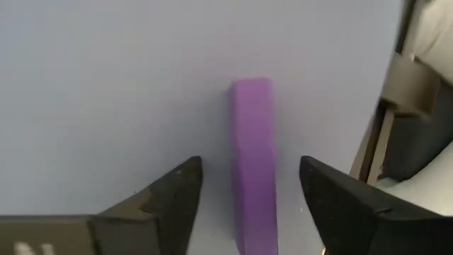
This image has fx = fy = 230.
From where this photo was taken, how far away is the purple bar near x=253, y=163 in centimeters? 8.8 cm.
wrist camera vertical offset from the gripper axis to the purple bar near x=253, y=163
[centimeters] Up by 1.3 cm.
